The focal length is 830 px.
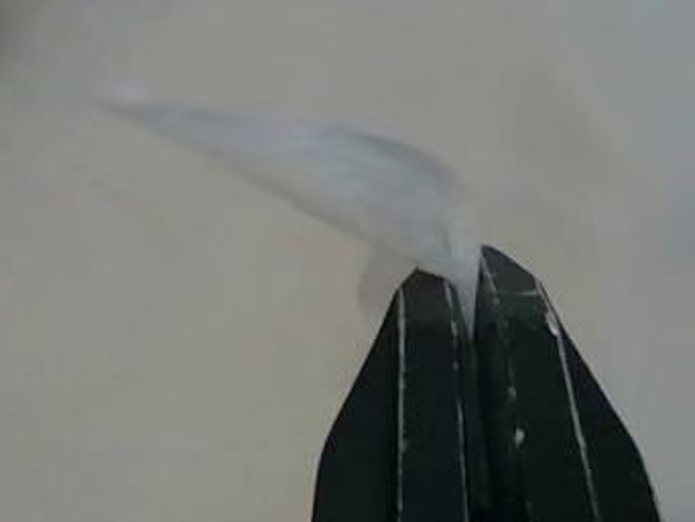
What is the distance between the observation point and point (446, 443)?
0.239 ft

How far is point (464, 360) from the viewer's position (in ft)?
0.274

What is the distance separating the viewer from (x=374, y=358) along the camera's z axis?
8.3cm

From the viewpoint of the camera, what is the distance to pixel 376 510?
0.069 m

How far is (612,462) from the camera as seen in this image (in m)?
0.071

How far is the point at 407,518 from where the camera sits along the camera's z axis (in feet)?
0.220

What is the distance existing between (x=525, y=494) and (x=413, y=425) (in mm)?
12

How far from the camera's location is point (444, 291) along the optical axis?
9.2 cm

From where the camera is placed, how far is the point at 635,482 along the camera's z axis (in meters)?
0.069

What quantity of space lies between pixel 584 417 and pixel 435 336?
17 millimetres

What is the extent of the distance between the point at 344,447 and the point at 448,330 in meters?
0.017

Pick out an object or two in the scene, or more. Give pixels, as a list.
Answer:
- thin clear plastic scrap (311, 167)

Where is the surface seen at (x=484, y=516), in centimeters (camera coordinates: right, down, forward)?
(1.2, 2.2, 7.3)

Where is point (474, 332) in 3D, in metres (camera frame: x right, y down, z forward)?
(0.013, 0.007, 0.086)
